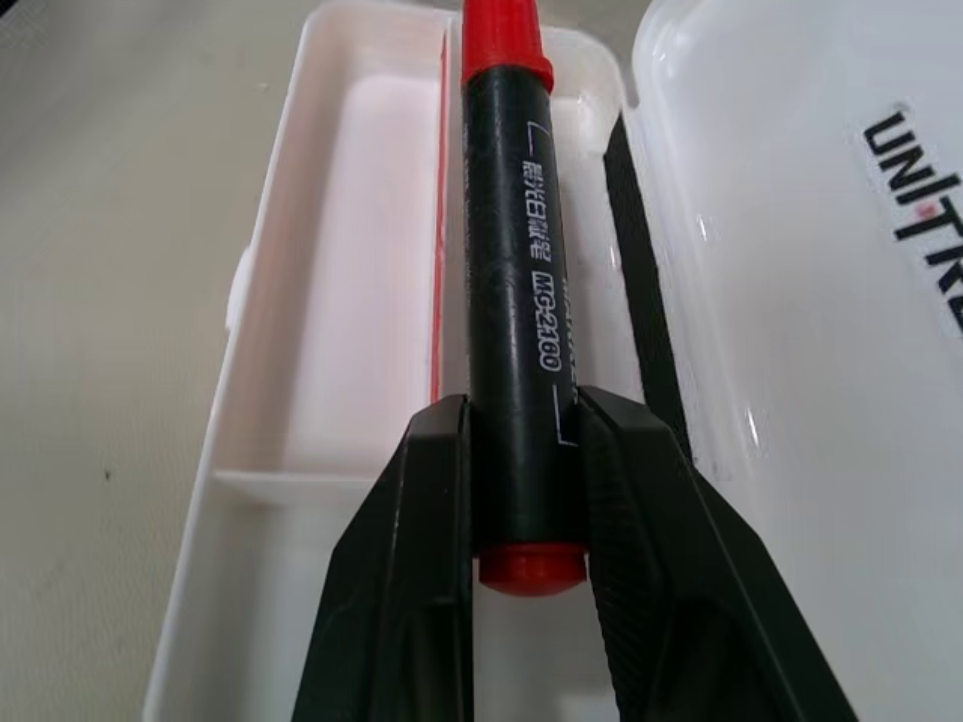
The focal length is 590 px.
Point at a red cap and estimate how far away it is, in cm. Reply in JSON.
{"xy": [500, 33], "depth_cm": 12.3}
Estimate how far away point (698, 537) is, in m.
0.063
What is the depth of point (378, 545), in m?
0.065
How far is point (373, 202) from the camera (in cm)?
15.2
